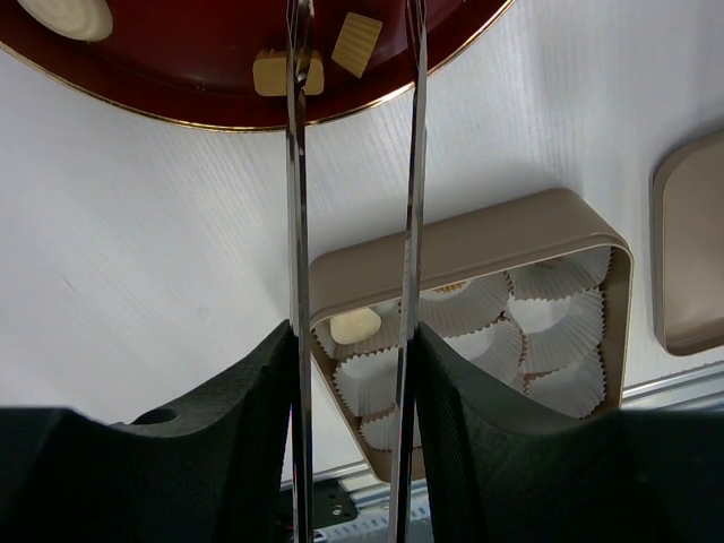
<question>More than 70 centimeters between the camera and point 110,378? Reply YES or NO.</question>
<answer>NO</answer>
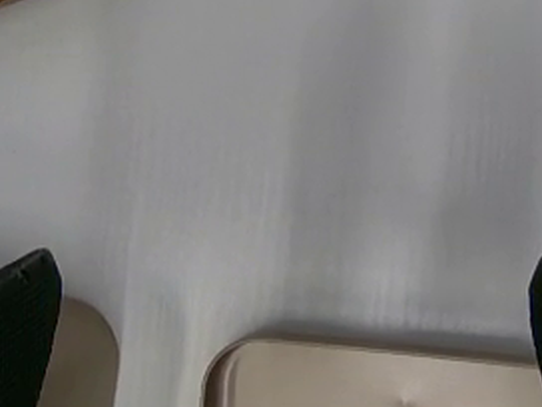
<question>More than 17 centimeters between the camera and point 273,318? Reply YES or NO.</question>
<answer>YES</answer>
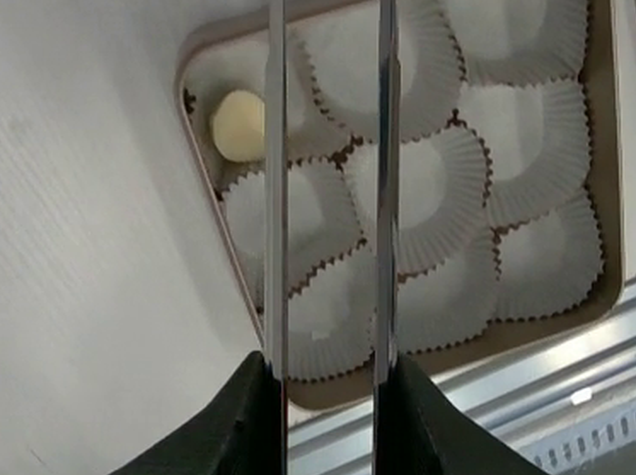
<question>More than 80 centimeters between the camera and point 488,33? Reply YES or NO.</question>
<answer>NO</answer>
